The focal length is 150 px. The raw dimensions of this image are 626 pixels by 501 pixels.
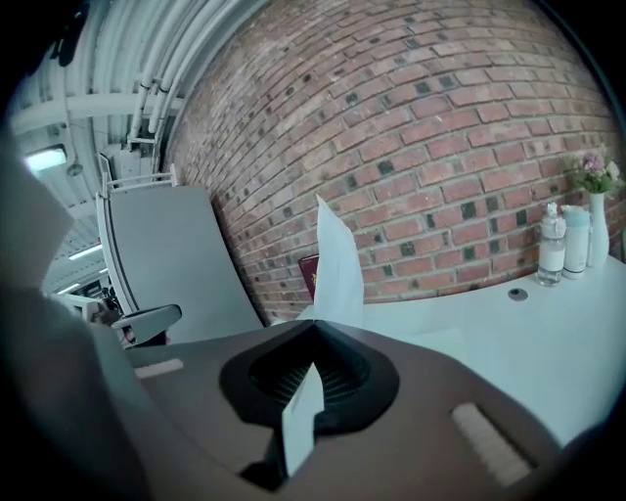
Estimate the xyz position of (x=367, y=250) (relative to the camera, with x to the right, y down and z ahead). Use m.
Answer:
(0.162, 0.010, 0.441)

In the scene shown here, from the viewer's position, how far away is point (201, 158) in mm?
741

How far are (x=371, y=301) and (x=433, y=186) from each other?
407 mm

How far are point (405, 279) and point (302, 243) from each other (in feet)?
1.22

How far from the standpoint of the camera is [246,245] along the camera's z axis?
0.73m

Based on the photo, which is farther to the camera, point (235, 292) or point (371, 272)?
point (235, 292)

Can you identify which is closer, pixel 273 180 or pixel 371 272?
pixel 371 272

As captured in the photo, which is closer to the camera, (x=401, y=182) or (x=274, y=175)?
(x=401, y=182)

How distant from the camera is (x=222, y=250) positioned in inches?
27.19

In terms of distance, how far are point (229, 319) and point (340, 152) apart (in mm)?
848

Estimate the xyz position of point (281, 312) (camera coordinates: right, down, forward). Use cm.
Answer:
(-18.6, 36.4, 76.3)

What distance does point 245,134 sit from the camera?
0.52 metres

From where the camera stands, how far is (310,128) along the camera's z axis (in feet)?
1.31

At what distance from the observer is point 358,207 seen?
16.35 inches

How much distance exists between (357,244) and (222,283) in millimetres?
655

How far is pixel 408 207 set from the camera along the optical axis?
34.9cm

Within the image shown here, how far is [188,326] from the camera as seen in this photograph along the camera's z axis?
0.46 m

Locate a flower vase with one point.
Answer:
[595,211]
